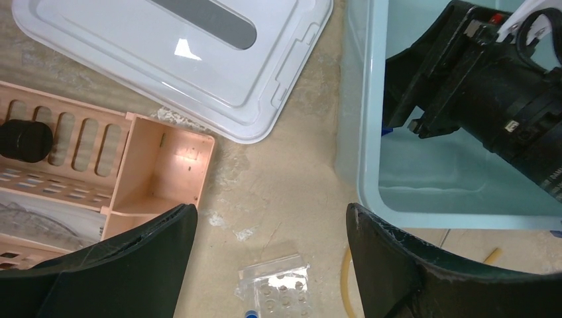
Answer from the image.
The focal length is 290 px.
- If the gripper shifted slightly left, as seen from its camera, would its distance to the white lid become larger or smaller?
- smaller
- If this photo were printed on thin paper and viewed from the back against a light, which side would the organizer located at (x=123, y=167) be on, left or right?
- right
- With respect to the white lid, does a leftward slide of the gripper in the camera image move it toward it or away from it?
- toward it
